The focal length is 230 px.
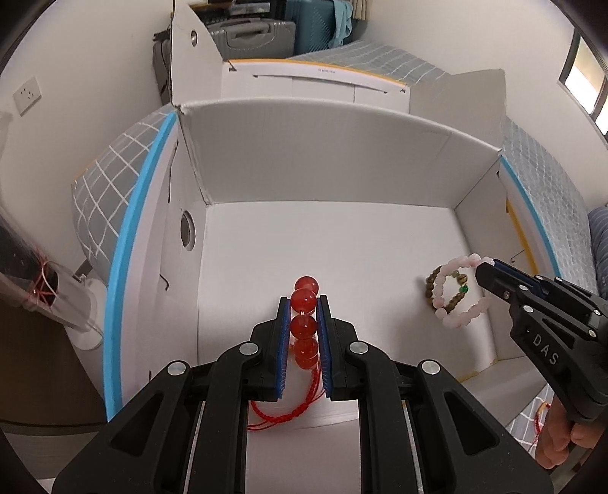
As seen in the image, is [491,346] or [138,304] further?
[491,346]

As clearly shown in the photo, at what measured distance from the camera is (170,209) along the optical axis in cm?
13.8

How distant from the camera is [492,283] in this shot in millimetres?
126

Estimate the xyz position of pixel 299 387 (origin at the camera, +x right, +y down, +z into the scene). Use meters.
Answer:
(-0.003, 0.111, 0.167)

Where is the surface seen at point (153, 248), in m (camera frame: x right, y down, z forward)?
(-0.081, -0.001, 0.109)

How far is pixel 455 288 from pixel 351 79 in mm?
365

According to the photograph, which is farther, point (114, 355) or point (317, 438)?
point (317, 438)

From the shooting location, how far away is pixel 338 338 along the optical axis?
8.3 cm

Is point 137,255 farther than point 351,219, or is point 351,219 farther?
point 351,219

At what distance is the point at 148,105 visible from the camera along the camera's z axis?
0.563 meters

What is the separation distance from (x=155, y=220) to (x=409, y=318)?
0.223m

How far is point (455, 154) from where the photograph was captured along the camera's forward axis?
0.193 meters

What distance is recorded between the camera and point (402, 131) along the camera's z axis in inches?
6.73

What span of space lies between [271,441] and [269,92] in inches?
17.53

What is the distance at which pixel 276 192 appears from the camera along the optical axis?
0.762ft

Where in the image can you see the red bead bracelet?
(304, 323)

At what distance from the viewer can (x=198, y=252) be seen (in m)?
0.201

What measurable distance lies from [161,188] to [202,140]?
0.206ft
